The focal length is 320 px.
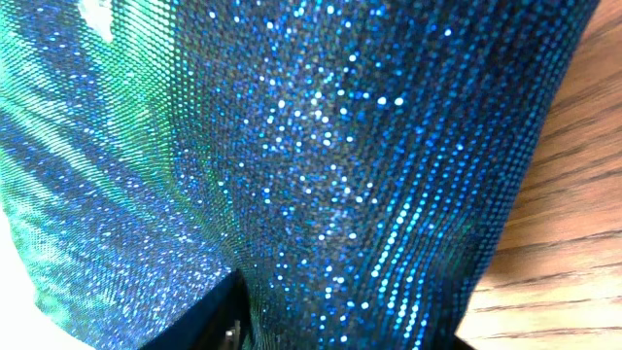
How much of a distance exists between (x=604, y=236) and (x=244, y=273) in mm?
94

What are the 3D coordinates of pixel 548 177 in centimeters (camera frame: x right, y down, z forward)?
(6.1, 0.1, 8.0)

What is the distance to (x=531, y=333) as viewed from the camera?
9.2 centimetres

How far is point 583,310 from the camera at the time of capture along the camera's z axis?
8.4cm

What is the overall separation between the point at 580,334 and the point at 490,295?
2.3cm

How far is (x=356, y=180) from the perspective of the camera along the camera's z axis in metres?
0.071

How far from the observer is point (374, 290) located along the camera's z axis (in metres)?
0.067

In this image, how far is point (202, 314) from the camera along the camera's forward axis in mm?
66

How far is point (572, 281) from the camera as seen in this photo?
0.274 feet

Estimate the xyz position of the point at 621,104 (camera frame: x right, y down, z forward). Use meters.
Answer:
(0.070, -0.015, 0.070)

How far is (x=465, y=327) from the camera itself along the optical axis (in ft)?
0.333

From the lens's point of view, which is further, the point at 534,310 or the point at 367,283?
the point at 534,310

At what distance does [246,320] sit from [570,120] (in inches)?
3.66

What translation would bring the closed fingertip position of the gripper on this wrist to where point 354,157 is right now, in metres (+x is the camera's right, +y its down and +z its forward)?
(0.011, -0.039, -0.024)

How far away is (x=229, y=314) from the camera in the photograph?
0.073m

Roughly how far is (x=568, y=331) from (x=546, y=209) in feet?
0.120

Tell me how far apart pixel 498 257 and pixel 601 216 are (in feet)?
0.085

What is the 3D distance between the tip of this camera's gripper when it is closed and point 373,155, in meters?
0.048

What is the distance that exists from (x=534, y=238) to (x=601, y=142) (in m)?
0.029

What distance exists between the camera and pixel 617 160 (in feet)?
0.238

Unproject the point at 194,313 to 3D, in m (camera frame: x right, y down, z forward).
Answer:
(-0.024, 0.029, 0.066)

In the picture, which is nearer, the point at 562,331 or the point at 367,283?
the point at 367,283

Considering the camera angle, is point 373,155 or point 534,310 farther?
point 534,310
